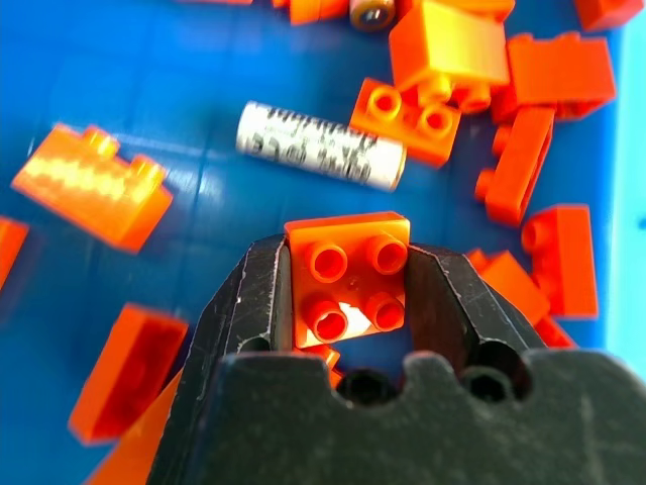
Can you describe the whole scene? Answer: A dark gripper holds an orange toy brick above a blue surface. More orange and red bricks are scattered around, mostly towards the upper right. A white cylinder with dark printing lies among them.
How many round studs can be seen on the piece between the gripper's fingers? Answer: Four
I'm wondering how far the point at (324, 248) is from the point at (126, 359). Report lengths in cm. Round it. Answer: 5cm
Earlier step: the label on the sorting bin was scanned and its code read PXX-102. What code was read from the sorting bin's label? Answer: PXX-102
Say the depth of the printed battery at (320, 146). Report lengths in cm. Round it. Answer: 11cm
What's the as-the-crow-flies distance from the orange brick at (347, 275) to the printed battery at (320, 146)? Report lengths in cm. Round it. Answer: 4cm
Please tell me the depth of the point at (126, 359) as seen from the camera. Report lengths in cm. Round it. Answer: 9cm
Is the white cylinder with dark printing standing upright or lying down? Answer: Lying down
